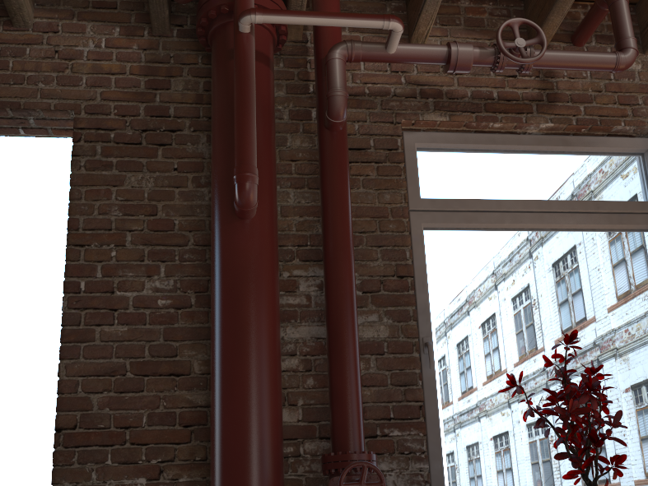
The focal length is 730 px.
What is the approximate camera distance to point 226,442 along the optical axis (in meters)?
2.43

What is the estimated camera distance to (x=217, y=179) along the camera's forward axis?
9.26 ft

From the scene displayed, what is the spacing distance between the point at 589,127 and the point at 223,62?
68.1 inches

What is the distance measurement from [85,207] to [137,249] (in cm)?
28

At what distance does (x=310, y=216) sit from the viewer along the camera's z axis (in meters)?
3.10

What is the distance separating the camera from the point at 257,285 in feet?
8.64

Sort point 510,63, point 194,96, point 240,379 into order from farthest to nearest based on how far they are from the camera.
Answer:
point 194,96 > point 510,63 > point 240,379

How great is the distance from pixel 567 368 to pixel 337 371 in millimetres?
1103

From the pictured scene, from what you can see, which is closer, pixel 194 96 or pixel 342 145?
pixel 342 145

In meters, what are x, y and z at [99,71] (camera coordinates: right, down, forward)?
(-0.97, -0.74, 3.24)

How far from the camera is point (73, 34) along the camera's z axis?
10.8ft

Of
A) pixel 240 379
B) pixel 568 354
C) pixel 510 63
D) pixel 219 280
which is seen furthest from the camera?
pixel 510 63

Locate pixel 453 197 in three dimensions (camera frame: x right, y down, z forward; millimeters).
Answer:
(585, -203, 3324)

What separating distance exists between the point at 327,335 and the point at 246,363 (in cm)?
35

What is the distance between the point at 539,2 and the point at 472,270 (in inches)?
51.4

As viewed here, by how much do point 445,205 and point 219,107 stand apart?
108 centimetres

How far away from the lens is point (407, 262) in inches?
121

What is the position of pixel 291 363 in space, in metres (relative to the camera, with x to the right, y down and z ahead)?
(-0.13, 0.48, 2.85)

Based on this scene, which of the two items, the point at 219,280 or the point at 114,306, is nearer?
the point at 219,280

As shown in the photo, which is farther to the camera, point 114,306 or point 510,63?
point 510,63

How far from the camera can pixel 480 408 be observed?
9.73ft

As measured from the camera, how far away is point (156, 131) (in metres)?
3.17

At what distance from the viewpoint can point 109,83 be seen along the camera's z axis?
10.6 ft
